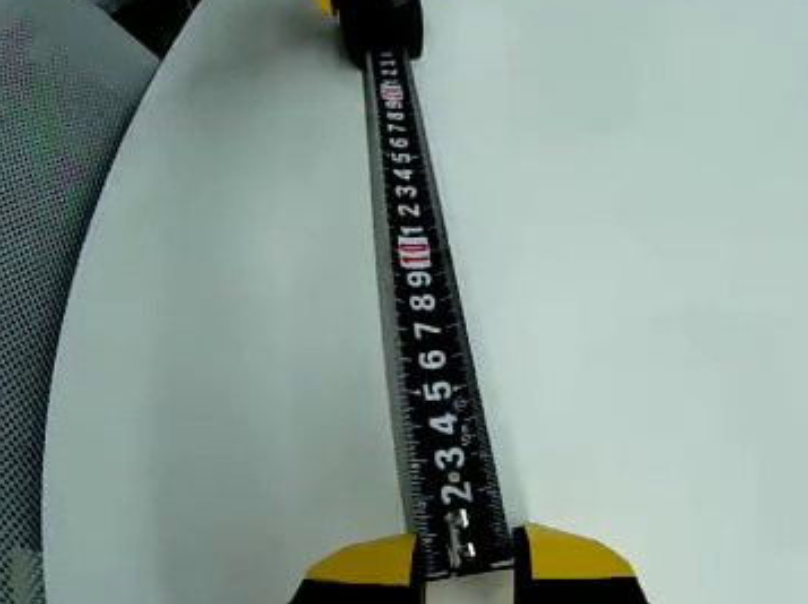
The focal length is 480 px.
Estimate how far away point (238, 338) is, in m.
0.16
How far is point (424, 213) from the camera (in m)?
0.17
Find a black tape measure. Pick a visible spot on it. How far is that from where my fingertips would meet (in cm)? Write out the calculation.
Where the fingertips would meet: at (486, 512), depth ≈ 12.5 cm
Black tape measure: at (453, 494), depth ≈ 12.2 cm
Forward = object depth − fingertip depth = 12.2 − 12.5 = -0.3 cm
Right of the fingertips ≈ -0.9 cm
Down from the fingertips ≈ -0.7 cm
Distance = √(forward² + right² + down²) = √((-0.3)² + (-0.9)² + (-0.7)²) = 1.2 cm
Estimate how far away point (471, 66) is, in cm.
22.5
